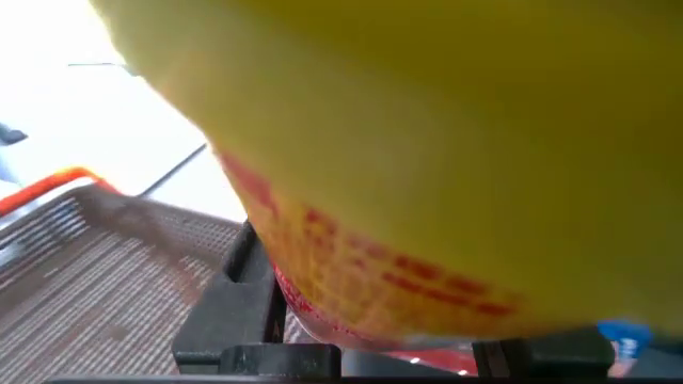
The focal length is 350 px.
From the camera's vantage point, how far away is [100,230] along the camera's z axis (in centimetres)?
58.9

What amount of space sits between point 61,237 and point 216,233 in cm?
27.0

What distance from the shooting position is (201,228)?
0.530 metres

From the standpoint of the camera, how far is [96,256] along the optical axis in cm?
55.3

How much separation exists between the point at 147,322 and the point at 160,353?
0.056m

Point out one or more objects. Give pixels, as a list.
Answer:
- yellow-and-red can [427,159]

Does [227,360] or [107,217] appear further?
[107,217]

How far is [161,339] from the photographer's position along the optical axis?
44.3 centimetres

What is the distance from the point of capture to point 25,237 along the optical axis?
523 millimetres

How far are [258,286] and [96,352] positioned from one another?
19.22 inches

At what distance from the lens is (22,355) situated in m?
0.436

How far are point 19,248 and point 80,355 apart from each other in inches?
8.51

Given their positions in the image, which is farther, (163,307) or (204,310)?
(163,307)

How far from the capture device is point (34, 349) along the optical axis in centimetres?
44.2

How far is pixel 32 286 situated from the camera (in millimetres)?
514

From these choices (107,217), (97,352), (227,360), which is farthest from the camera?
(107,217)

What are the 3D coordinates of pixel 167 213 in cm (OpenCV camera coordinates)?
(-27.4, 2.7, 54.8)

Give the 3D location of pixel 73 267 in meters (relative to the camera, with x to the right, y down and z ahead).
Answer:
(-0.416, 0.109, 0.538)
